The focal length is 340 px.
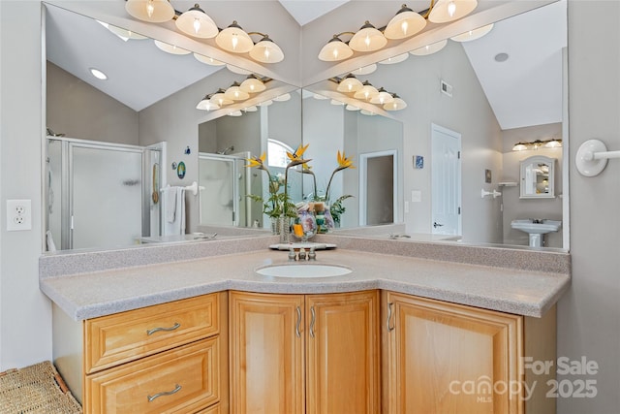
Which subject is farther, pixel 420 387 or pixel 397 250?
pixel 397 250

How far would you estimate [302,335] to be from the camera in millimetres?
1322

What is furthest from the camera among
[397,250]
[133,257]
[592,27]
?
[397,250]

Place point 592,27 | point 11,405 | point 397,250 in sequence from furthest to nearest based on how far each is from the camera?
point 397,250 → point 592,27 → point 11,405

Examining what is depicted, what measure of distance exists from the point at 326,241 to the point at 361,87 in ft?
3.45

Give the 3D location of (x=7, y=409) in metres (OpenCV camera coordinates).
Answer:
(-0.94, 0.63, 1.05)

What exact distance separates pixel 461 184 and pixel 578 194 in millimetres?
511

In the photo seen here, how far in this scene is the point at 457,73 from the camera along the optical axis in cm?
177

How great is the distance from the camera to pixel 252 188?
2357mm

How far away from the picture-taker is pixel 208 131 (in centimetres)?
208

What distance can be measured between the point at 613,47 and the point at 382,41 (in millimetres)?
1104

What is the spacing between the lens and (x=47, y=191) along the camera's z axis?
143 centimetres

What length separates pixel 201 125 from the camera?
6.69 ft

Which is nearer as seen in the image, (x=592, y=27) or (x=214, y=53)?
(x=592, y=27)

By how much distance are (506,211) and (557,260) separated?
0.30m

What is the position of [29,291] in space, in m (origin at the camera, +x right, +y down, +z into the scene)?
(-1.13, 0.34, 1.37)

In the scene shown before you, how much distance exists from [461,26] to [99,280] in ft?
6.64

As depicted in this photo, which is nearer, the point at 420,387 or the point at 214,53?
the point at 420,387

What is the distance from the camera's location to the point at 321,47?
241cm

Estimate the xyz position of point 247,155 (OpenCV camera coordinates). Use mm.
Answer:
(-427, -351, 2324)

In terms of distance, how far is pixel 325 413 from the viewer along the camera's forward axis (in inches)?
52.4

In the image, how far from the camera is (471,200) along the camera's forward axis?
172 cm

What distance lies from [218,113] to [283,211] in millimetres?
773
